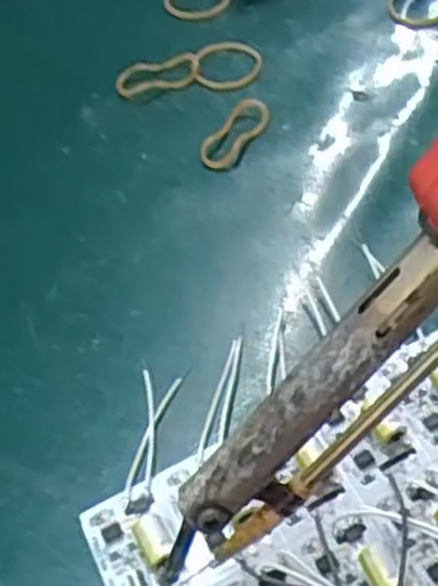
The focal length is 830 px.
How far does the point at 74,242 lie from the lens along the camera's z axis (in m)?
0.300

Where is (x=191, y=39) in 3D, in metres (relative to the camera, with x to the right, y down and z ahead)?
(-0.012, -0.113, 0.371)

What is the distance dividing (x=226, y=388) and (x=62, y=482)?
0.053m

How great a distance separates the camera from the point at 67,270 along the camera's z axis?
29.2 centimetres

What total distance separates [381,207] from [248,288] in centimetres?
5.7

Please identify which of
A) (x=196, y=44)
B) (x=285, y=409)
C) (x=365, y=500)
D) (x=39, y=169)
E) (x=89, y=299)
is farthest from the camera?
(x=196, y=44)

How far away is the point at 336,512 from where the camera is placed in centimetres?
22.1

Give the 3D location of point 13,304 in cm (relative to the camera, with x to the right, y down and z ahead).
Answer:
(-6.9, 0.4, 28.6)

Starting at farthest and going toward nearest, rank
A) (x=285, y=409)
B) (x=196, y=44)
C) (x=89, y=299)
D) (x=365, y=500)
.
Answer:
(x=196, y=44), (x=89, y=299), (x=365, y=500), (x=285, y=409)

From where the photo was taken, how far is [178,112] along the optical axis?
339 mm

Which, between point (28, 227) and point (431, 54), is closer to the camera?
point (28, 227)

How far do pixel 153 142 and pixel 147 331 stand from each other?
0.092 meters

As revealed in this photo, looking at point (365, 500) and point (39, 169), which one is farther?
point (39, 169)

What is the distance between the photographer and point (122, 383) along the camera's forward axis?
0.260 metres

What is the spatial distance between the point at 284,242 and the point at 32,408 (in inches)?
3.86

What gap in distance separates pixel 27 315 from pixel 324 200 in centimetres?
10.9

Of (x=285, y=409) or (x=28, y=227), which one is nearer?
(x=285, y=409)

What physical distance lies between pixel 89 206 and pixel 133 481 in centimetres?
11.5

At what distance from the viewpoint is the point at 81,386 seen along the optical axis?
26.1cm

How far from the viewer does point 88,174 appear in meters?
0.321

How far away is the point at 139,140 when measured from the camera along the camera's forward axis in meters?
0.330

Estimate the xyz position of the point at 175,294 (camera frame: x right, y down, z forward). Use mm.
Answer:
(-14, 0, 280)

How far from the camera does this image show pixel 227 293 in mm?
277
